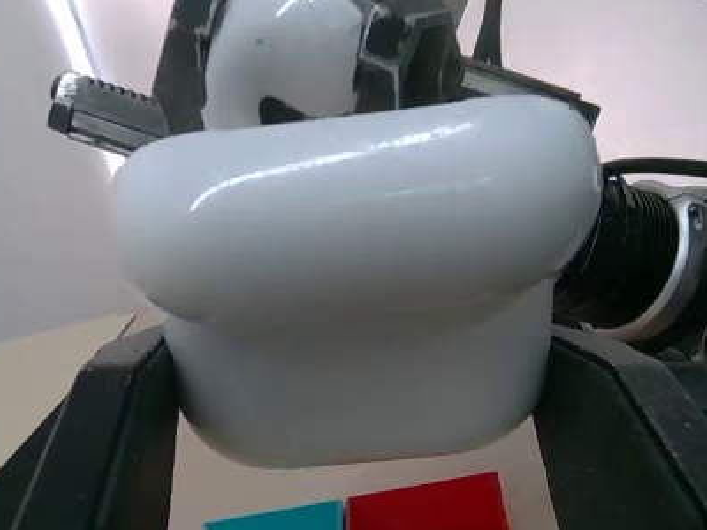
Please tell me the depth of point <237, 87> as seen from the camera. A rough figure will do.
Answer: approx. 0.11 metres
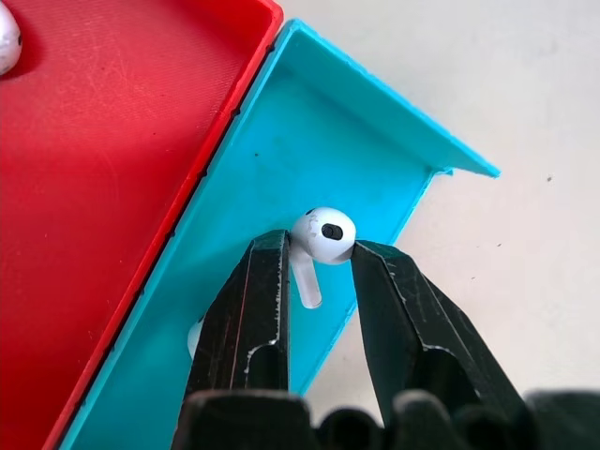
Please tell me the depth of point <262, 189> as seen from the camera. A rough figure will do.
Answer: approx. 0.12 metres
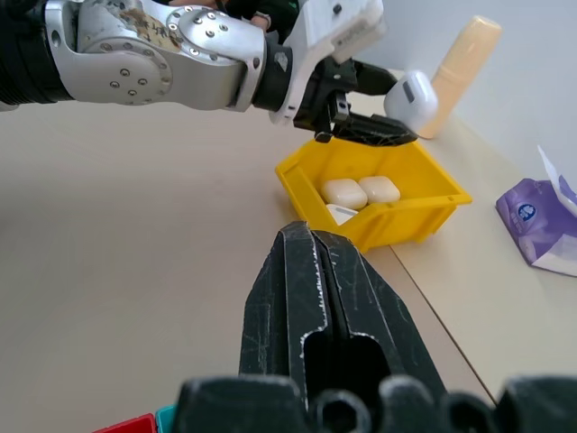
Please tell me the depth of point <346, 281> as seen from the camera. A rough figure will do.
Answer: approx. 0.07 metres
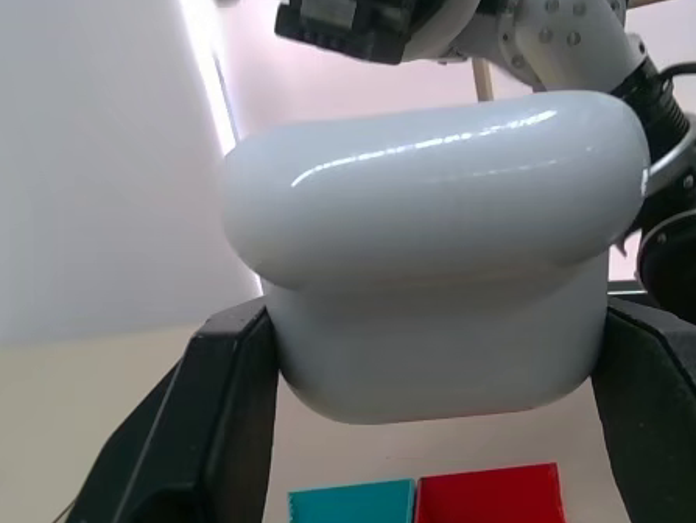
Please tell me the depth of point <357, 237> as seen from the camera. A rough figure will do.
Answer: approx. 0.07 metres
